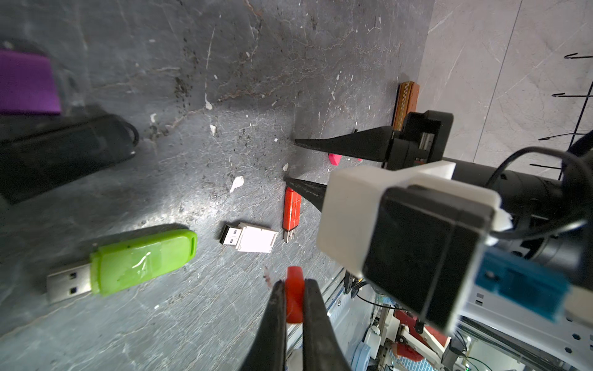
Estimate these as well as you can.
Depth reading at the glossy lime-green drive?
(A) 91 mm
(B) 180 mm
A
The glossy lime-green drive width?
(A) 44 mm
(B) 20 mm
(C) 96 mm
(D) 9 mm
B
